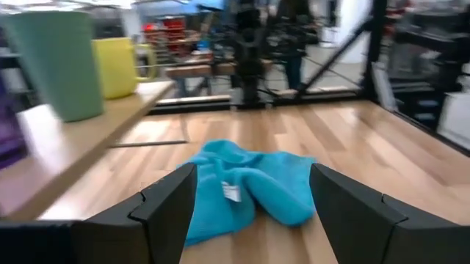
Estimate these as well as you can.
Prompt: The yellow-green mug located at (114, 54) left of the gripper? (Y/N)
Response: Y.

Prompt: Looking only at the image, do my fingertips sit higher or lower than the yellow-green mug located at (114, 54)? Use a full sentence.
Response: In the image, the fingertips appear lower than the yellow-green mug located at (114, 54).

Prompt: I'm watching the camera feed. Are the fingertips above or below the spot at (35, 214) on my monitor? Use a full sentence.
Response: The fingertips appear above the spot at (35, 214) in the picture.

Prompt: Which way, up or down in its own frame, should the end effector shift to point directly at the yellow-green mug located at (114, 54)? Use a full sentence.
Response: For pointing at the yellow-green mug located at (114, 54), the required vertical shift in the end effector's frame is up.

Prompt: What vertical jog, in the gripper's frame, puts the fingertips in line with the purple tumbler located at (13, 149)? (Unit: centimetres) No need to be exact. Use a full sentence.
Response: For the arm to point straight at the purple tumbler located at (13, 149), its up/down shift in the end effector's frame is 3 centimetres down.

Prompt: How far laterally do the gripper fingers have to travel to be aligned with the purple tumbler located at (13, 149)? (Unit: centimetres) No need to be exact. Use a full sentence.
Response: The arm's lateral step to align the jaws with the purple tumbler located at (13, 149) is 20 centimetres to the left.

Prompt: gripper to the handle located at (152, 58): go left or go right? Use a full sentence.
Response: To bring the tool in line with the handle located at (152, 58), nudge it left.

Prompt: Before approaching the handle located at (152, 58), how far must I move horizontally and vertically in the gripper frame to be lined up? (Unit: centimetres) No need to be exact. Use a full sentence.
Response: Aligning the claw with the handle located at (152, 58) in the gripper frame takes 16 centimetres to the left and 4 centimetres up.

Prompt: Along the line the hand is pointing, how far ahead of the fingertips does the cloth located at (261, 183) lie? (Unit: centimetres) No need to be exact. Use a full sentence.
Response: For the fingertips to be even with the cloth located at (261, 183), the arm must advance 17 centimetres.

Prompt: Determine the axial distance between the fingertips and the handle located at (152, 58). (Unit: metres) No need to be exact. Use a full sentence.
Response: Moving straight along its axis, the tool tip reaches the level of the handle located at (152, 58) after 0.33 metres.

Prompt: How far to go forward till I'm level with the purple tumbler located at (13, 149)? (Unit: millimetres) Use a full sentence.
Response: Along the gripper's pointing direction, the purple tumbler located at (13, 149) lies ahead of the fingertips by 90 millimetres.

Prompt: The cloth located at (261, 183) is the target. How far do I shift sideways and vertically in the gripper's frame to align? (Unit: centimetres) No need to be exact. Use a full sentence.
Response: To center the cloth located at (261, 183) on the tool axis, the gripper moves 2 centimetres to the right and 11 centimetres down.

